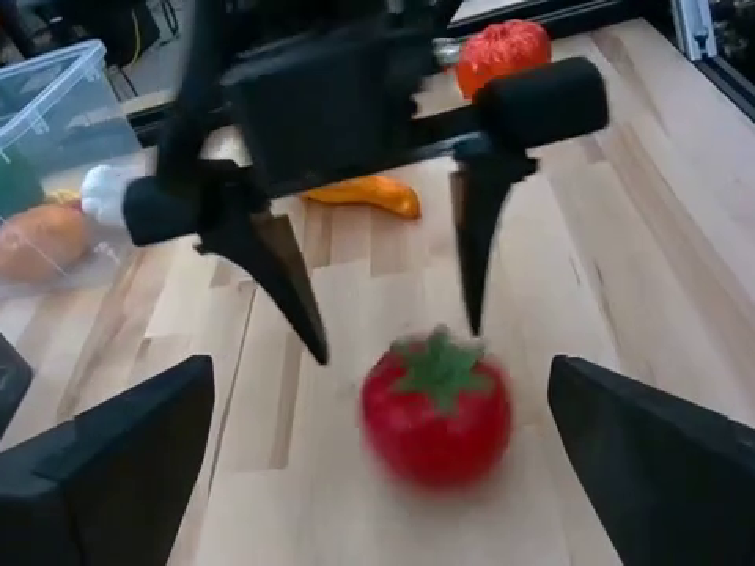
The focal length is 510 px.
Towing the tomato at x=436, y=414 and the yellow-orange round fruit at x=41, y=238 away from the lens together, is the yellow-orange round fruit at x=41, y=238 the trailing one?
No
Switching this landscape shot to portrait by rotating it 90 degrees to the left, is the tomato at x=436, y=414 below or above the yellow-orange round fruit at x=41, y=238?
Above
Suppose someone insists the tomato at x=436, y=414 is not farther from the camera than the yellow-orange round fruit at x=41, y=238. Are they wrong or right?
Right
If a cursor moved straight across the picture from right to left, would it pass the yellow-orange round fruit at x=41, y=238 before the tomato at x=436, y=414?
No
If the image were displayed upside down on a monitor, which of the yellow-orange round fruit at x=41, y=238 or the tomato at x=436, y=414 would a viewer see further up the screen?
The tomato
